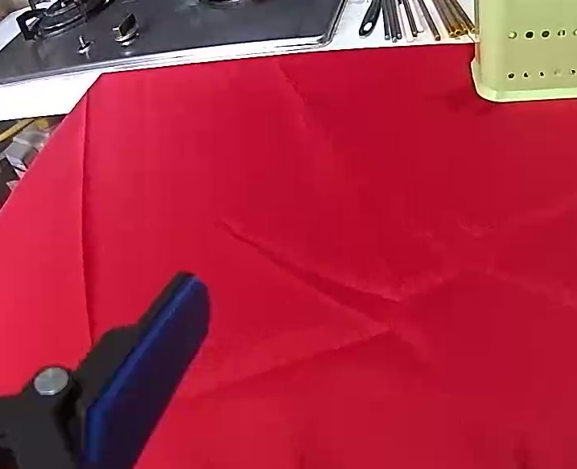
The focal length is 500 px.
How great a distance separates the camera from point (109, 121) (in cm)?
52.7

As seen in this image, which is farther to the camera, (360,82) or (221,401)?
(360,82)

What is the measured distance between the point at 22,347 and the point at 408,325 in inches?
11.44

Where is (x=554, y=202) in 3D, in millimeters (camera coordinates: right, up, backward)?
(185, 18, -313)

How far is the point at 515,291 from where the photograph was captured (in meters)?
0.281

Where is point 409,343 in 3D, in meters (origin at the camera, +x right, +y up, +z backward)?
(0.068, -0.065, -0.281)

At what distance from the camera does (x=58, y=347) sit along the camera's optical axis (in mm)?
339

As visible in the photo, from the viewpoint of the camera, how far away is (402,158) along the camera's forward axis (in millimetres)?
381

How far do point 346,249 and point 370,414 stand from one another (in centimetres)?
11.9

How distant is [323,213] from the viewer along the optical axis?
365 millimetres

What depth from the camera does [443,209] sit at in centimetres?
33.8

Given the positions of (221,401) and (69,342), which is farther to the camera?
(69,342)

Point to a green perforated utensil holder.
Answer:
(550, 18)

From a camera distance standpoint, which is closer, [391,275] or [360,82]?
[391,275]

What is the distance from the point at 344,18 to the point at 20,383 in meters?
0.537

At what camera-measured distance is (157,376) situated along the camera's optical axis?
9.7 centimetres

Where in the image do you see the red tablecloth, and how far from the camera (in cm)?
(410, 211), 34.5 cm

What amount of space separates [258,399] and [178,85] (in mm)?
383

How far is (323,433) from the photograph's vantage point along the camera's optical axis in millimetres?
260
